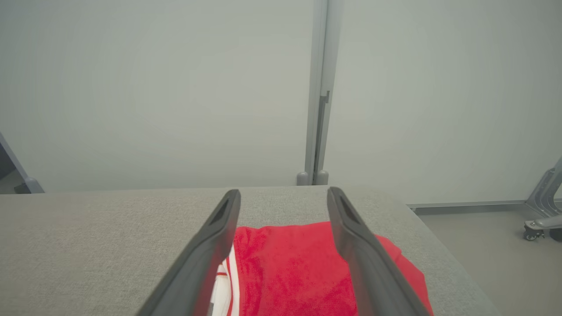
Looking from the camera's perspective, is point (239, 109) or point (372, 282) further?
point (239, 109)

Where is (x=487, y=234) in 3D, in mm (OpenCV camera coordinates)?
(811, 303, 815)

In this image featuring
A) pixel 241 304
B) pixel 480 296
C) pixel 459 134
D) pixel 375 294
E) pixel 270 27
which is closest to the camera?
pixel 375 294

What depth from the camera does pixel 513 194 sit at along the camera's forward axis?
840 millimetres

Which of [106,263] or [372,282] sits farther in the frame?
[106,263]

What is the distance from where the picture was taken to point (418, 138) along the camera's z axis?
67.7 cm

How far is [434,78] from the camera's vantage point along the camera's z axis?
0.589 m

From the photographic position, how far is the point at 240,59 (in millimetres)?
549

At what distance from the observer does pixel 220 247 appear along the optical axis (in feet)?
0.264

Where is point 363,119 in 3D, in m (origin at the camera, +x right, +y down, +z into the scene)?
(0.247, -0.112, 0.639)

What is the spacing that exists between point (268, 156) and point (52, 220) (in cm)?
49.2

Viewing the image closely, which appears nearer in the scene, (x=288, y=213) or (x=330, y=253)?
(x=330, y=253)

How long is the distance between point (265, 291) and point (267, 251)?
0.129 feet

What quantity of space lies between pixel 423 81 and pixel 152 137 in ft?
2.575

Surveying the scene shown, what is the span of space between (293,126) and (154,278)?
49.4 centimetres

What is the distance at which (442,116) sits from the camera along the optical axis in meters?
0.645

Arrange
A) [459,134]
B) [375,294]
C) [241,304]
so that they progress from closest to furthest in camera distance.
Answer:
[375,294]
[241,304]
[459,134]

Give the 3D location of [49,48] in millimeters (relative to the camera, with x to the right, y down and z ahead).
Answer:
(-541, -254, 473)

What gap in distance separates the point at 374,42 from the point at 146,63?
57.5 centimetres

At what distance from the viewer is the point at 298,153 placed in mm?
682

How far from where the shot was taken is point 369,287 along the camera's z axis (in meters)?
0.061

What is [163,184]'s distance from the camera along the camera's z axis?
69.4 centimetres

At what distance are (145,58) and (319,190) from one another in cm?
52.2
